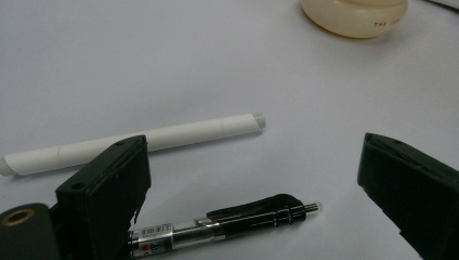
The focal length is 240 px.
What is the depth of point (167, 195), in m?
0.13
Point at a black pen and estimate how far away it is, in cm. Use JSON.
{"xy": [226, 223], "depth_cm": 11.6}
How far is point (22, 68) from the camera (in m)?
0.17
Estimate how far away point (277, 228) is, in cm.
12.5
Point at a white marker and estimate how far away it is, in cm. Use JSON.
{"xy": [61, 156], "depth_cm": 12.6}
